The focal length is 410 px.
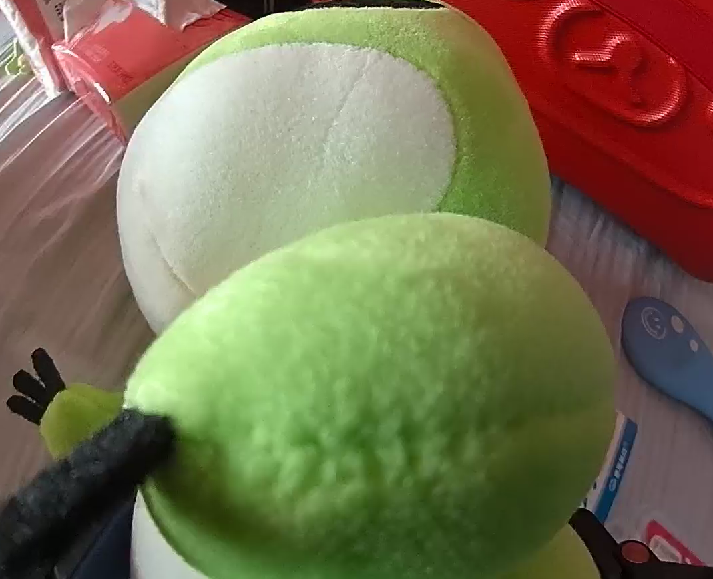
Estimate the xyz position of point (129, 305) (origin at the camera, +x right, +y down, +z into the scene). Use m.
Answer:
(-0.095, 0.004, 0.154)

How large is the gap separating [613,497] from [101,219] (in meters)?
0.260

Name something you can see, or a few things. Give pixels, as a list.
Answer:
- green frog toy [346,262]
- red case [647,55]

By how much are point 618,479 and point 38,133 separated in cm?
36.3

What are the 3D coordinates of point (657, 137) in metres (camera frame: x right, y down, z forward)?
(0.132, -0.072, 0.137)

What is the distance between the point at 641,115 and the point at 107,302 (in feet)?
0.796

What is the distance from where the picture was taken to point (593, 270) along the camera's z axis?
0.631 feet

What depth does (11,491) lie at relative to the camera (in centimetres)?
11.2

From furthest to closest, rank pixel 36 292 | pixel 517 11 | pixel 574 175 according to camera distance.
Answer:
1. pixel 574 175
2. pixel 36 292
3. pixel 517 11

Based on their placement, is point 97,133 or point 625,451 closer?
point 625,451

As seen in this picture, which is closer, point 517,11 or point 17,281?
point 517,11

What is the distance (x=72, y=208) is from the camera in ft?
0.558

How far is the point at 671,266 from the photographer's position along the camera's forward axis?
20.6 centimetres

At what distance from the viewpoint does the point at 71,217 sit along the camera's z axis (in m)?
0.168

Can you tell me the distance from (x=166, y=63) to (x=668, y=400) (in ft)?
0.965

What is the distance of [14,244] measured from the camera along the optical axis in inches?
6.25

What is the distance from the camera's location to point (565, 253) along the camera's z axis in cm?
19.3

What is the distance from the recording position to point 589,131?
0.156 meters
